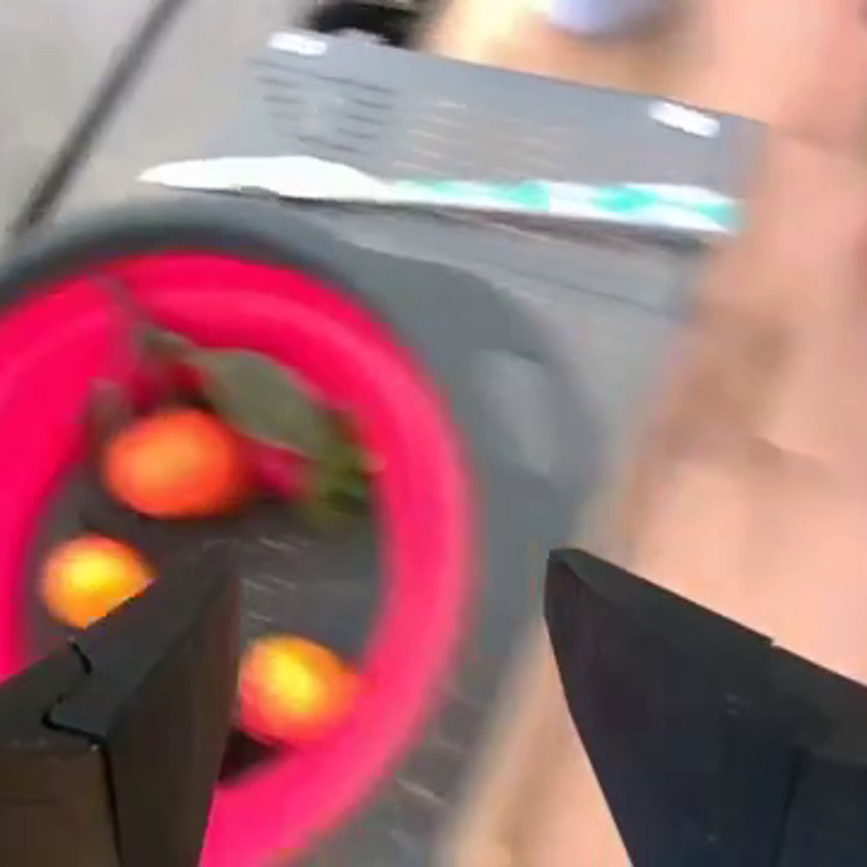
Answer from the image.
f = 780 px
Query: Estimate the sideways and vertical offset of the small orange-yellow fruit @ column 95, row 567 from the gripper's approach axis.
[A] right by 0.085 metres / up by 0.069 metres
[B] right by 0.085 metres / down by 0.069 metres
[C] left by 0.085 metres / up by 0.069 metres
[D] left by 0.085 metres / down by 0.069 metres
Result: D
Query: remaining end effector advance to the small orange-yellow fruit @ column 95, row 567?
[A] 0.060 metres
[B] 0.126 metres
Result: B
